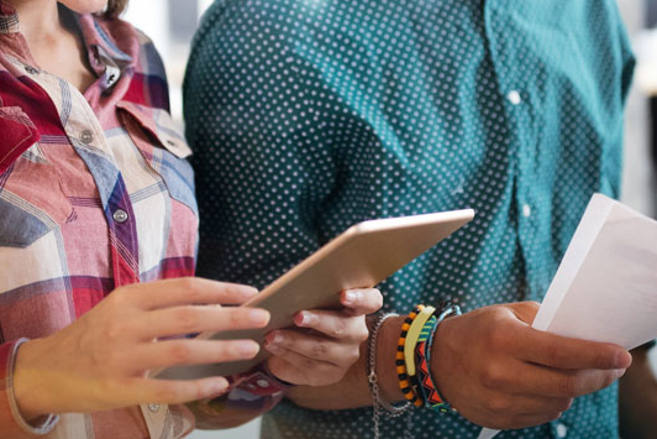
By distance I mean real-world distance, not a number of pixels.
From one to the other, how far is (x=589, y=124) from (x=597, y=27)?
0.15 meters

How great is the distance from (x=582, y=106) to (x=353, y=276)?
0.54m

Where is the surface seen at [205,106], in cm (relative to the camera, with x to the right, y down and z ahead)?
(-12, -11, 103)

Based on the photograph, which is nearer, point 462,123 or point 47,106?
point 47,106

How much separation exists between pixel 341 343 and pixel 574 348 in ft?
0.62

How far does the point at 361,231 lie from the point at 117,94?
0.32m

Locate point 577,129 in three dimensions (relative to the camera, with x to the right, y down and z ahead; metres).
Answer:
(0.29, -0.10, 1.20)

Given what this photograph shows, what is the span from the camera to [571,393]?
34.9 inches

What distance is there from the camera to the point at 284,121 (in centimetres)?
103

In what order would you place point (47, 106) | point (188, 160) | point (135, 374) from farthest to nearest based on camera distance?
point (188, 160), point (47, 106), point (135, 374)

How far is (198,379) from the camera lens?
712 mm

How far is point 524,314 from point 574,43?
1.37 ft

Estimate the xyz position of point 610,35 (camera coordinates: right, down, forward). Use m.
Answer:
(0.35, -0.23, 1.29)

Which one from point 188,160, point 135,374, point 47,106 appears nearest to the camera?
point 135,374

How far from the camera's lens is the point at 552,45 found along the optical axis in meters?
1.21

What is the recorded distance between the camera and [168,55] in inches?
39.3

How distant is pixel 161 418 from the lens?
879 mm

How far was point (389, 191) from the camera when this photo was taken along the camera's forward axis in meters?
1.07

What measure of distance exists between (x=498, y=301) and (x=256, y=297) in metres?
0.48

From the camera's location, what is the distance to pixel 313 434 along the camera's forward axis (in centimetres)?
113

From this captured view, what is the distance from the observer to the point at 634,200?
2.08 m

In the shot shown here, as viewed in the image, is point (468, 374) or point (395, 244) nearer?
point (395, 244)
